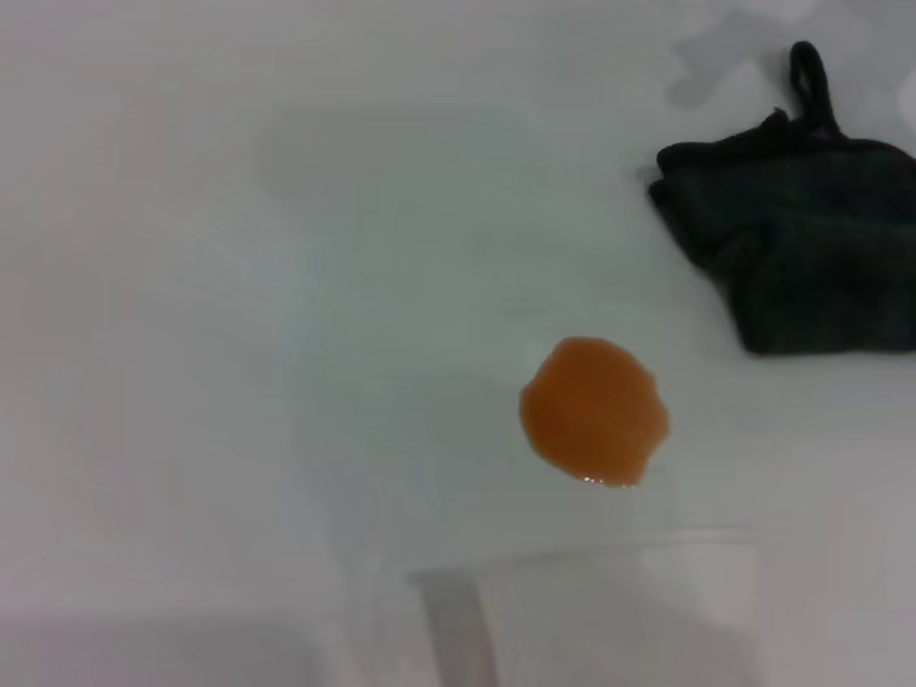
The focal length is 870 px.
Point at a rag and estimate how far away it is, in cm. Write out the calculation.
Location: (800, 242)
Edges: (734, 134), (908, 350)
Apparent size = √((908 − 734)² + (350 − 134)²) = 277 px
True size ≈ 10.1 cm
Depth = focal length × true size ÷ apparent size = 870 × 10.1 ÷ 277 = 31.7 cm
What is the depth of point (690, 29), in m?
0.378
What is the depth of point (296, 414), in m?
0.266
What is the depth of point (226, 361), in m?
0.270
